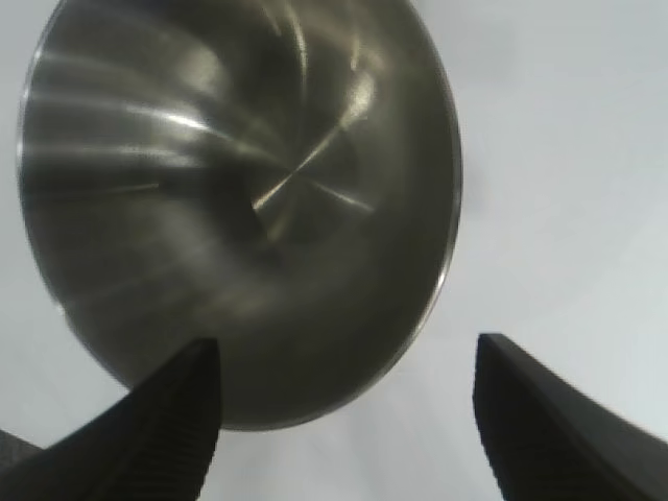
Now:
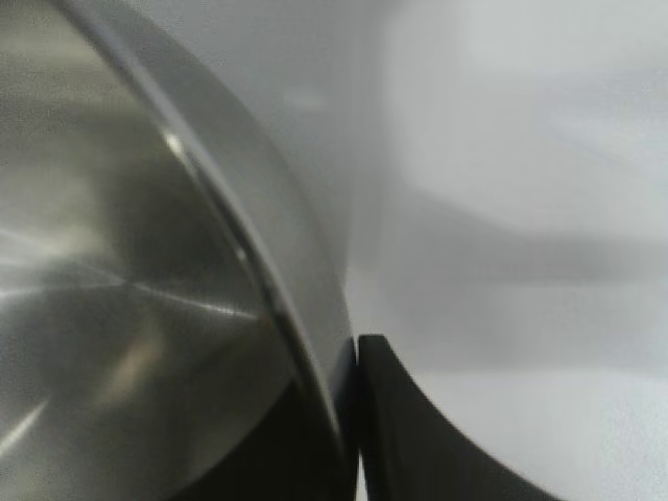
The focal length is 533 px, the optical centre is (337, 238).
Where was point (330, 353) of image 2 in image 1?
on the gripper
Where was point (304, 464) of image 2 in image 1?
on the gripper
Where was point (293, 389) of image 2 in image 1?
on the gripper
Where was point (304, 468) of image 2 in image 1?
on the gripper
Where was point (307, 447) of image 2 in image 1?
on the gripper
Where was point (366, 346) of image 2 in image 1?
on the gripper
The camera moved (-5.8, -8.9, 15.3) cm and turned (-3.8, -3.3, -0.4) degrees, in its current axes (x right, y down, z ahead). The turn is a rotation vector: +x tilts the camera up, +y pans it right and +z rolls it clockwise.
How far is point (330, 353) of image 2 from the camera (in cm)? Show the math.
Match in image 1: it moves with the camera, so can't triangulate
Estimated depth: about 10.8 cm
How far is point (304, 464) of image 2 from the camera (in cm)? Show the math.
Match in image 1: it moves with the camera, so can't triangulate
Estimated depth: about 7.0 cm
